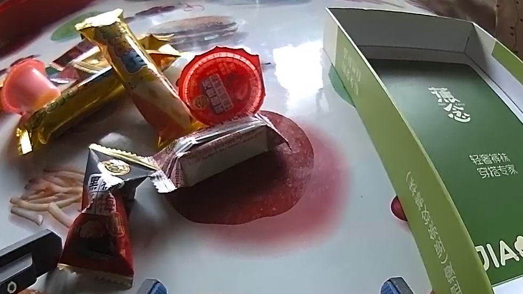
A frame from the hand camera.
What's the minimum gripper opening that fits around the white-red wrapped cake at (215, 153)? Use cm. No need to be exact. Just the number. 2
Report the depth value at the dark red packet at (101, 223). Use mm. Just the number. 121
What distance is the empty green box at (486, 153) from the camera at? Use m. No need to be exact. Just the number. 0.17
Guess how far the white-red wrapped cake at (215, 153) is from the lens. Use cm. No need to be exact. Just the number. 15
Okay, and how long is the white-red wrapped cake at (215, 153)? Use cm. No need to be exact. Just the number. 6
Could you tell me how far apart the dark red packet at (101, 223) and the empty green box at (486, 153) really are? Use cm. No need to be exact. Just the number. 21
